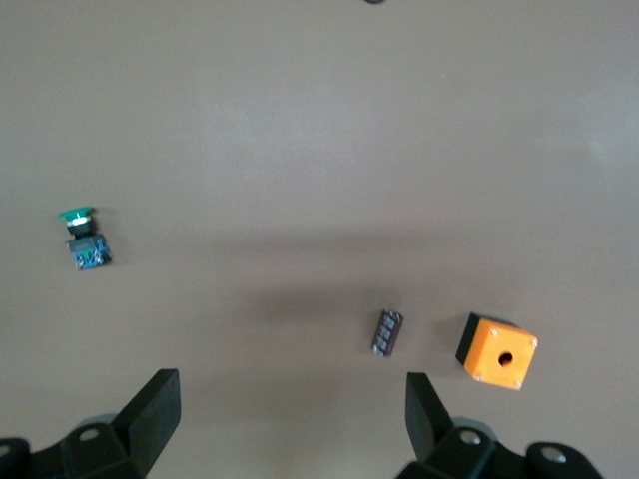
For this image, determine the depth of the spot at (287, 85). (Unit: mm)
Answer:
512
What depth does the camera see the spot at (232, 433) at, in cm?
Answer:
58.6
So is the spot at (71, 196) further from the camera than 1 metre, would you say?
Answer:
no
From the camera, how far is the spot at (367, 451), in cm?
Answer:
60.7
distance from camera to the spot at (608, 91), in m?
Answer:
0.543
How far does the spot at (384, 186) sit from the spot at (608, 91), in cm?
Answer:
34.6
